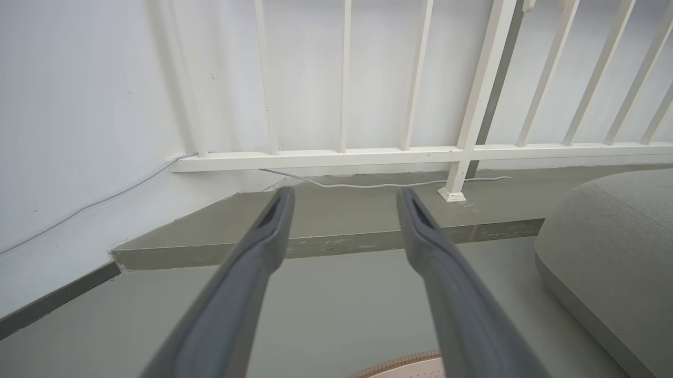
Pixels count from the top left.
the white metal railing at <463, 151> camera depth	799 millimetres
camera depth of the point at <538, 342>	535 millimetres
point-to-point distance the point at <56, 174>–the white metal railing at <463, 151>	1025 millimetres
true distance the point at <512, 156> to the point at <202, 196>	999 millimetres
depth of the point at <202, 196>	804 millimetres
